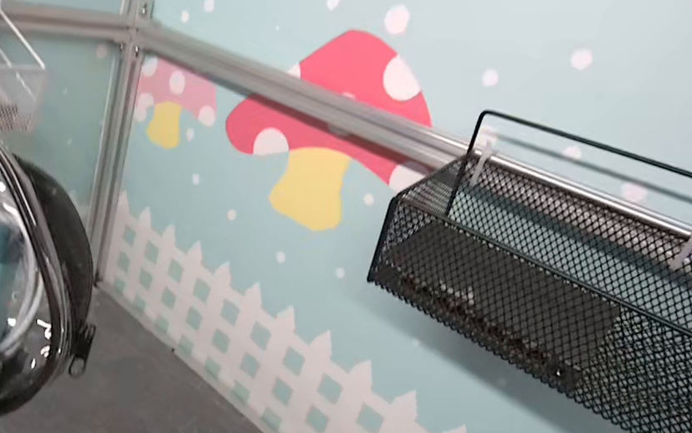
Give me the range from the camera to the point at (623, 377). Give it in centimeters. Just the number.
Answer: 44.9
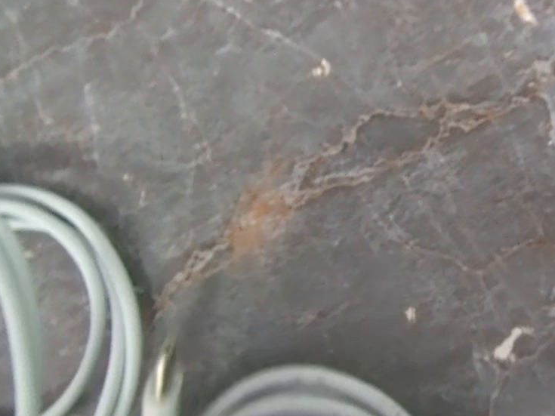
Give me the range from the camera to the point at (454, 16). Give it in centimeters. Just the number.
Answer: 9.2
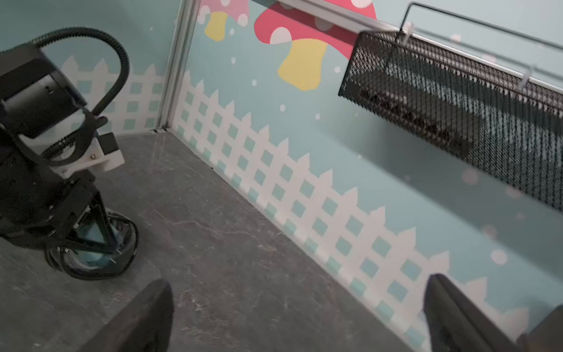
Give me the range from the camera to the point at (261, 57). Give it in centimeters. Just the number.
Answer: 65.2
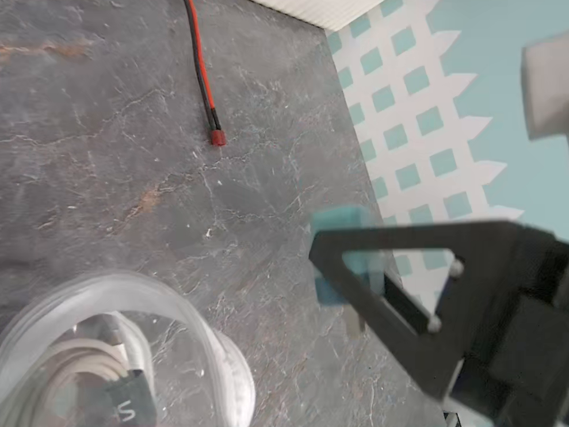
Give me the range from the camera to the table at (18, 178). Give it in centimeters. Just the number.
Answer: 17.9
